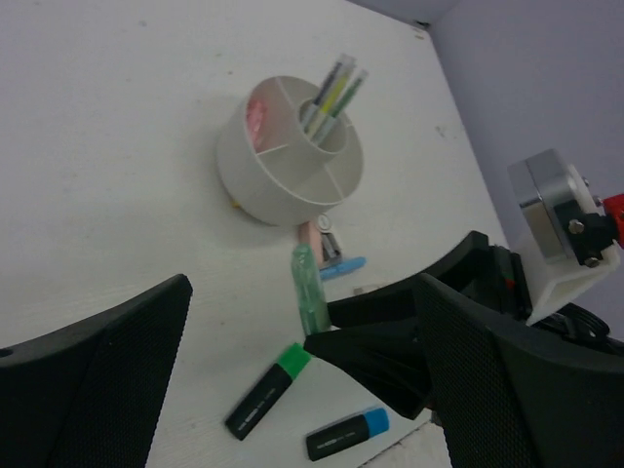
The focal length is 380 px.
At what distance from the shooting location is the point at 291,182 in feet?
1.36

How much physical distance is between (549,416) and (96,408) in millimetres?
95

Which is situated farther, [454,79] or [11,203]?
[454,79]

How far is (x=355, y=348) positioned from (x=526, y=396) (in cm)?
16.3

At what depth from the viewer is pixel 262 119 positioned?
1.279 feet

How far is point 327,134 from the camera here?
0.39m

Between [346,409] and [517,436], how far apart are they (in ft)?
1.26

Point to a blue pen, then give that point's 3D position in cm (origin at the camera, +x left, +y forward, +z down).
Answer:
(343,266), at (-3.1, 46.5, 3.6)

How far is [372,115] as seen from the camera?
0.63m

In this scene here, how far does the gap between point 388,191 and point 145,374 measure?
0.52 metres

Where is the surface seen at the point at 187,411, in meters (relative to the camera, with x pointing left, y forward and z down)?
(0.115, 0.333, 0.155)

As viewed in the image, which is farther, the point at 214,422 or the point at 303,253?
the point at 214,422

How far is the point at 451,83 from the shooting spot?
34.06 inches

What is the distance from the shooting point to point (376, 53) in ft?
2.28

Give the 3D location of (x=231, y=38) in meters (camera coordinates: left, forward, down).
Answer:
(0.115, 0.500, -0.263)

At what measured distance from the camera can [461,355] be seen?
103 millimetres

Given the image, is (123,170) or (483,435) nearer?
(483,435)

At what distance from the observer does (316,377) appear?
418mm
